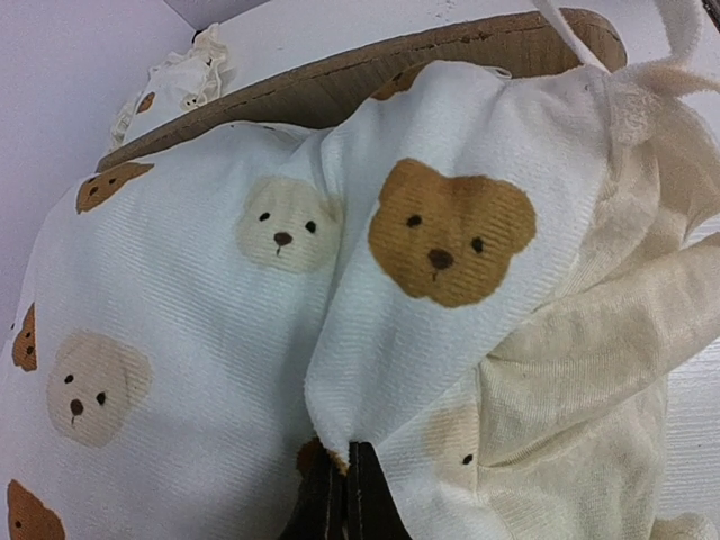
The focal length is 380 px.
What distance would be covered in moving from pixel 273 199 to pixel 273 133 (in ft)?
0.16

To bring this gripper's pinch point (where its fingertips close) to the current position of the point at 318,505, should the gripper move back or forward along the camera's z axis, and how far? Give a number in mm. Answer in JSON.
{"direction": "back", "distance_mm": 28}

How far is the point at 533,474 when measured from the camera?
0.09 meters

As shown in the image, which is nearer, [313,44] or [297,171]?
[297,171]

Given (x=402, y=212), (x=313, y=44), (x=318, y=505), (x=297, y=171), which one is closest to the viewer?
(x=318, y=505)

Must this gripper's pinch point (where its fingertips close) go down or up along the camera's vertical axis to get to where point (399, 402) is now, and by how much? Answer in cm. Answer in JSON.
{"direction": "up", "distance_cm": 2.3}

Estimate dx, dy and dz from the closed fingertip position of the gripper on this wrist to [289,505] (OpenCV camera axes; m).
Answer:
(-0.015, 0.007, -0.011)

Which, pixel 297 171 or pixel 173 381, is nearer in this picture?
pixel 173 381

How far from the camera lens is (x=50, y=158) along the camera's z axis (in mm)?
372

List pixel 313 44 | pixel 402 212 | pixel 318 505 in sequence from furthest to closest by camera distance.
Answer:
pixel 313 44 > pixel 402 212 > pixel 318 505

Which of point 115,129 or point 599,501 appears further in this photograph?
point 115,129

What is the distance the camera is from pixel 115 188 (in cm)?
11.6

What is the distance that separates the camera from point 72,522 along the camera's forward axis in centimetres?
7.6

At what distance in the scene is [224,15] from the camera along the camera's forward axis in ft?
1.84

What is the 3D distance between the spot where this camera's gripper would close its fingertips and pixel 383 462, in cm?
1.3

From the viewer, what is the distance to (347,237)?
9.9cm

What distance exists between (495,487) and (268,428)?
0.07 m

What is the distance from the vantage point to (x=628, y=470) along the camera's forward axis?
3.49 inches

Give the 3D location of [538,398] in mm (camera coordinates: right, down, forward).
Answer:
(48, 34, 85)

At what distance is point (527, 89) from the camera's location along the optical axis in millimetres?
90

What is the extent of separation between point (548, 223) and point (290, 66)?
1.389 ft

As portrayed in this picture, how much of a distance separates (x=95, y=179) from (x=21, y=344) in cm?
8.1

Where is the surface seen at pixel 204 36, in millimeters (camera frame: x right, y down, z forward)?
(-199, -310, 435)

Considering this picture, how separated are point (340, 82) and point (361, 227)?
0.11 m

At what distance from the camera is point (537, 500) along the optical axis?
91 millimetres

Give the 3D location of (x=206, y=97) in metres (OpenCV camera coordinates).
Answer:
(-0.183, -0.213, 0.437)

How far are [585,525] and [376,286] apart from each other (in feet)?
0.35
